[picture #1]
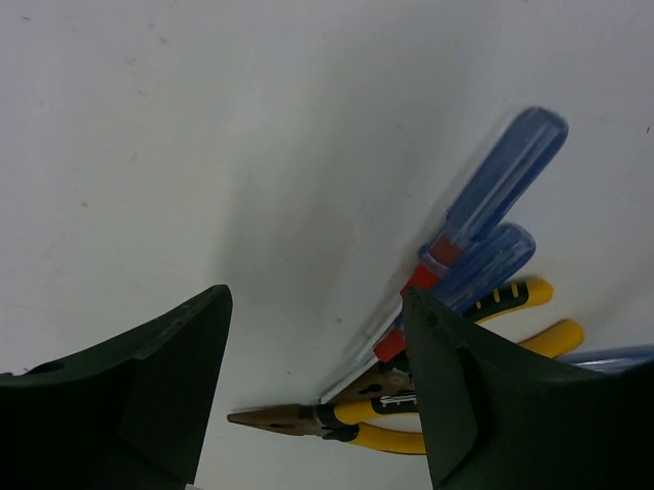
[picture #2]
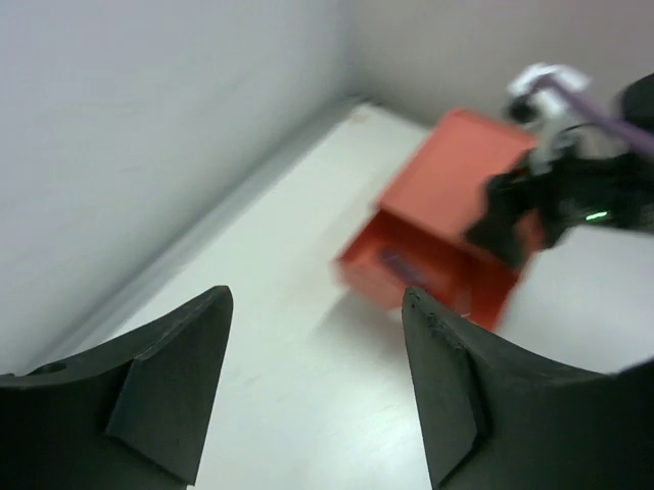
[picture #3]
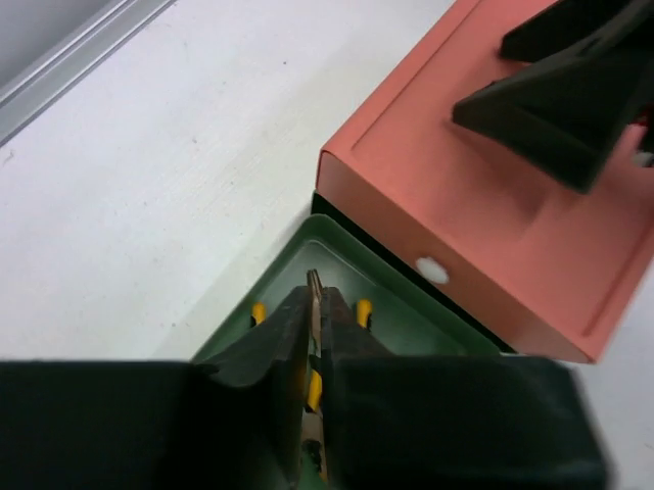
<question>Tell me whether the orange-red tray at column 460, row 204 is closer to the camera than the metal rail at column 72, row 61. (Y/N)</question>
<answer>Y.</answer>
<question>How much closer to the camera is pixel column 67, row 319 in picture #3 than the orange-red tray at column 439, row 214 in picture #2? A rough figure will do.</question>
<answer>16 cm.</answer>
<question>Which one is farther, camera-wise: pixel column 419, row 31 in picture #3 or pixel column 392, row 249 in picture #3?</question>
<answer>Pixel column 419, row 31 in picture #3.</answer>
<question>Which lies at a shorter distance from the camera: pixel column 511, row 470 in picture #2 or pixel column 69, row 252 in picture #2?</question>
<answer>Pixel column 511, row 470 in picture #2.</answer>
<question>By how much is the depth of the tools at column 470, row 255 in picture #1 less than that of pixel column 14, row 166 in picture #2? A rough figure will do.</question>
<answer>24 cm.</answer>
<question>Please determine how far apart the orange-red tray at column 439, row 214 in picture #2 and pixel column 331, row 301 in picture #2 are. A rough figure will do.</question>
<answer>20 cm.</answer>
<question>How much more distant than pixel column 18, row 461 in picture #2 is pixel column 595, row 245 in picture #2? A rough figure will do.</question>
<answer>55 cm.</answer>
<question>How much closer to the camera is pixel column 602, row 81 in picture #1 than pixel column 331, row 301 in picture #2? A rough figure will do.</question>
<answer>43 cm.</answer>
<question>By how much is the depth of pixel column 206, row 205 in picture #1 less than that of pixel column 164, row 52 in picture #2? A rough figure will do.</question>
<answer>29 cm.</answer>
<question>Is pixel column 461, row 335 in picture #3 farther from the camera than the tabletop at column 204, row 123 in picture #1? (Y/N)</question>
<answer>Y.</answer>
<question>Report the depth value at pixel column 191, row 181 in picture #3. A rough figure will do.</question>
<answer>35 cm.</answer>
